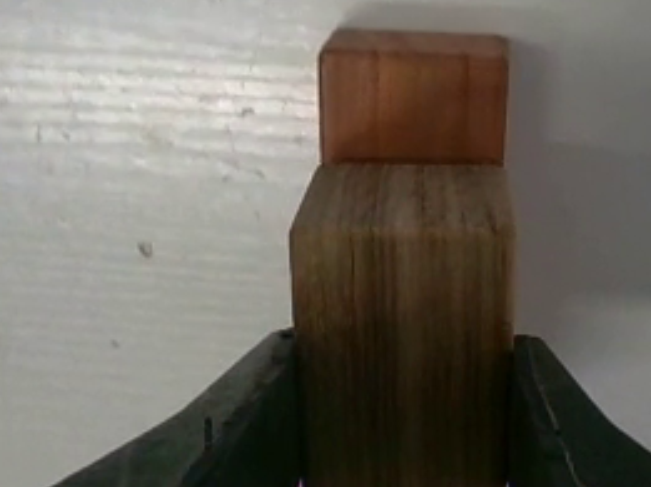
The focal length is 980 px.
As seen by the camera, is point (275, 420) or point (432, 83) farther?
point (432, 83)

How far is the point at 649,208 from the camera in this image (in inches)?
6.65

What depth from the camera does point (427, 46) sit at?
0.153 m

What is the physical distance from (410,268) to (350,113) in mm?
36

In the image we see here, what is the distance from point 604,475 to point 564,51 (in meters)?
0.090

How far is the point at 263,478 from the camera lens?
0.116 m

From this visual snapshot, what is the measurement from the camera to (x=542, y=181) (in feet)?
0.559

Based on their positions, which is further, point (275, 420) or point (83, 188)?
point (83, 188)

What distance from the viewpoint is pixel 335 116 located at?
15.5cm

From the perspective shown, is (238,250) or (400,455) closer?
(400,455)

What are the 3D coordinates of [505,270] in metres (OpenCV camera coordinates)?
(0.024, 0.004, 0.127)

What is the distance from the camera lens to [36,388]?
20.9cm

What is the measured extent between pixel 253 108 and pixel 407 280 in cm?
5.9

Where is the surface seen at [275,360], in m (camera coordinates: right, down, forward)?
(-0.006, 0.016, 0.134)

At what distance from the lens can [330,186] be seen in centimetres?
14.5

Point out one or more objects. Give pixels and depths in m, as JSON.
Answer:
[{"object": "brown cuboid", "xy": [402, 370], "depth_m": 0.133}]

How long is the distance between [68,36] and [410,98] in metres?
0.063

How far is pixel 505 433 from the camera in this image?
0.136m
